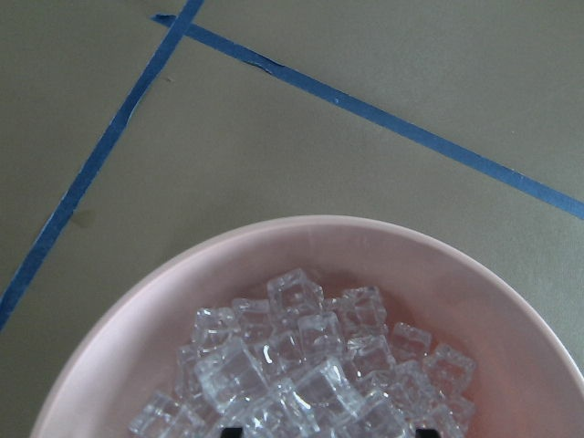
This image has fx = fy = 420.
* **camera depth of the ice at pixel (411, 341):** 20.7 cm
* **width (the ice at pixel (411, 341)):** 1.9 cm
